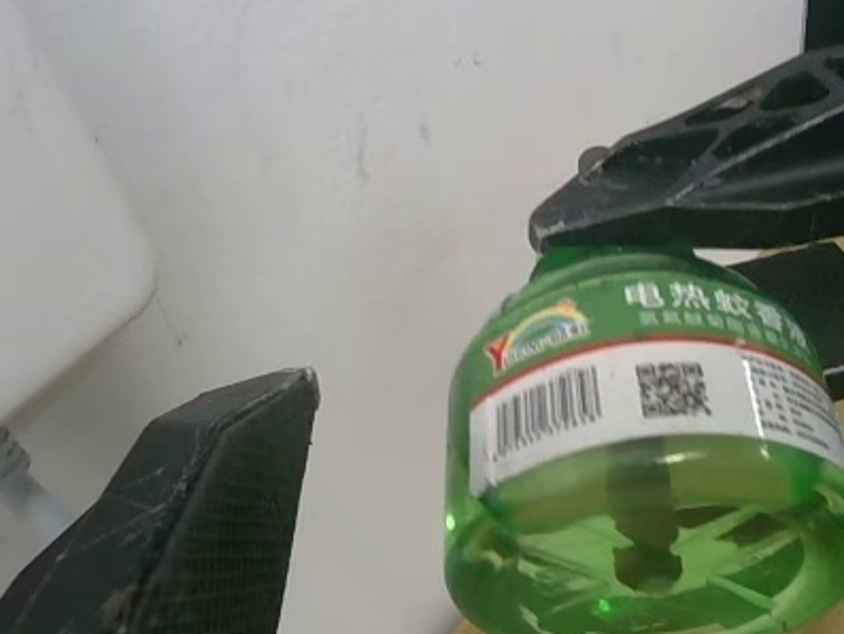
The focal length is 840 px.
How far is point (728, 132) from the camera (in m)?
0.105
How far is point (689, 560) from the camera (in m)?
0.095
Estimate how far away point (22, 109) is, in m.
0.135
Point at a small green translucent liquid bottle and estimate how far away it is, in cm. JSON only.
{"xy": [655, 501], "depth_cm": 8.6}
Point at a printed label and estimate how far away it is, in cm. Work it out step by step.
Location: (609, 394)
Endpoints: (471, 421), (832, 403)
Span in the image = sqrt((832 - 471)**2 + (421 - 403)**2) = 361 px
Actual span ~ 4.1 cm
Depth = focal length * actual span / span in the image = 840 * 4.1 / 361 = 9.5 cm
